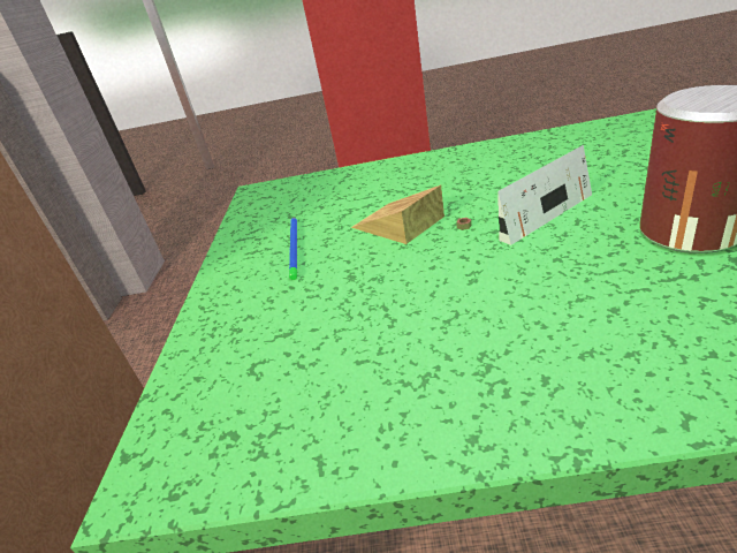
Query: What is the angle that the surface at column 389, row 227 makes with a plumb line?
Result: 0°
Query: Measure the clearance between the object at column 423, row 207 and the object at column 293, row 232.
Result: 0.058 m
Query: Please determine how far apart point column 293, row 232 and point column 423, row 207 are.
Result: 0.143 m
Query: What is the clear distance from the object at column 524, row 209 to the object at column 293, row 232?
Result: 0.190 m
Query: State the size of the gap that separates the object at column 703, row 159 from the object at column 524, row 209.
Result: 0.065 m
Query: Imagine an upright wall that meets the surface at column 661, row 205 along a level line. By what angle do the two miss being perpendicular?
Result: 90°
